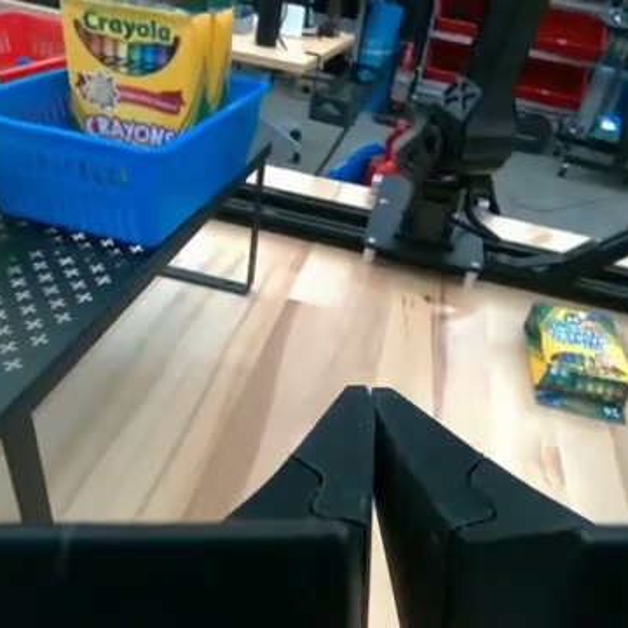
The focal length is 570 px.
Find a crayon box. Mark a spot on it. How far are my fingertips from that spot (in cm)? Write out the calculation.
Where the fingertips would meet: pixel (372, 418), depth ≈ 11.0 cm
Crayon box: pixel (145, 65), depth ≈ 29.8 cm
Ahead = object depth - fingertip depth = 29.8 - 11.0 = 18.8 cm
Right of the fingertips ≈ -10.3 cm
Down from the fingertips ≈ -15.4 cm
Straight-line distance = √(ahead² + right² + down²) = √(18.8² + (-10.3)² + (-15.4)²) = 26.4 cm
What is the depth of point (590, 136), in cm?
348.3
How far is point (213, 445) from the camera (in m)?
0.363
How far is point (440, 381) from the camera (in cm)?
44.9
